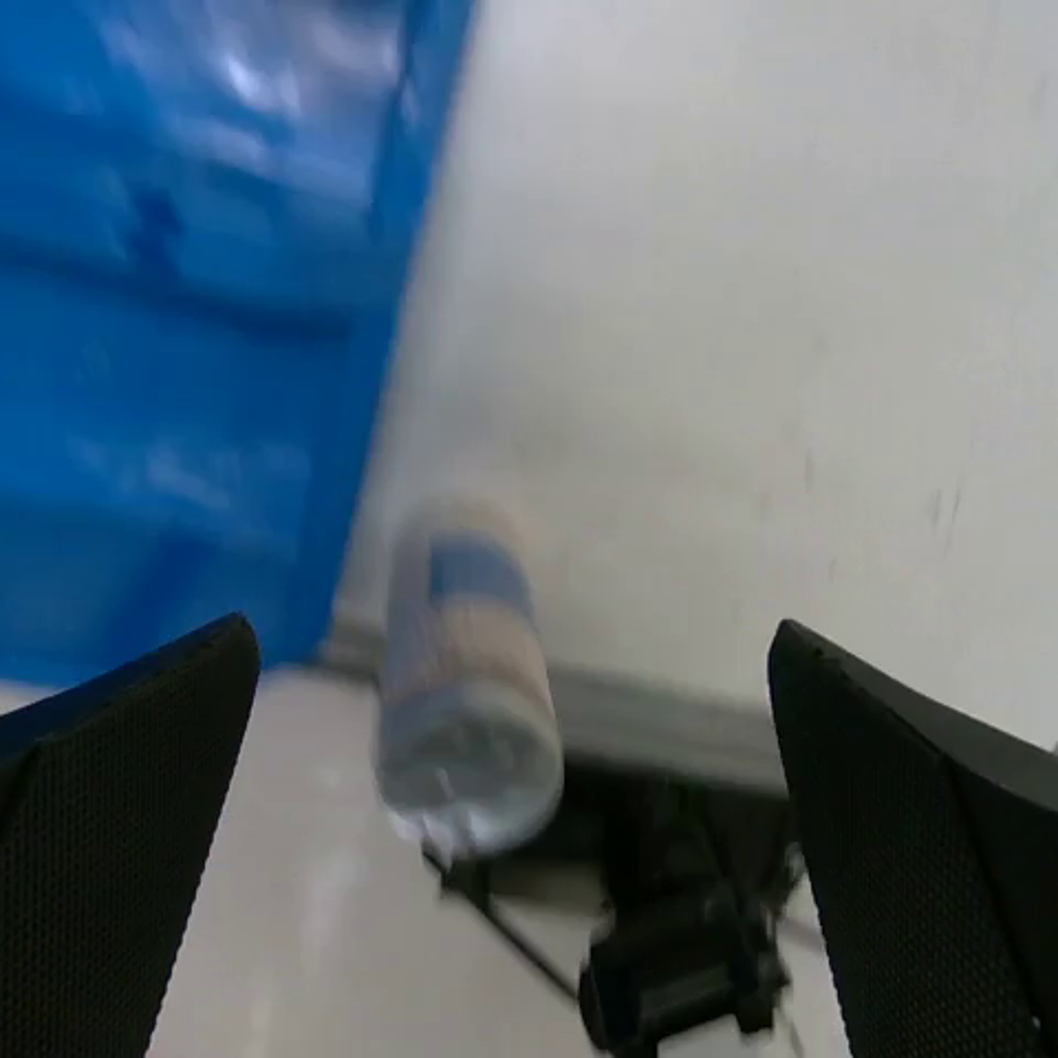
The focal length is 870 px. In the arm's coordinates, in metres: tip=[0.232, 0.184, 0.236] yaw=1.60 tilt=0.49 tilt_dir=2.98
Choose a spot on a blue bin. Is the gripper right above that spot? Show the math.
Blue bin: at (133, 219)
Spot straight below the gripper: (475, 364)
Gap right in the image ≈ -0.124 m
Gap up in the image ≈ 0.057 m
Image right, in the arm's axes = (cos(yaw), sin(yaw)) = (cos(1.60), sin(1.60)) = (-0.029, 1.000)
Image up, in the arm's axes = (-sin(yaw), cos(yaw)) = (-1.000, -0.029)
Move = gap right * image right + gap up * image up = -0.124 * (-0.029, 1.000) + 0.057 * (-1.000, -0.029) = (-0.053, -0.126) m
Target = tip + move = (0.232, 0.184) + (-0.053, -0.126) = (0.179, 0.058) m
Length of the move = sqrt((-0.053)^2 + (-0.126)^2) = 0.137 m
Lined up (within 0.02 m)? 0.137 >= 0.02, so no
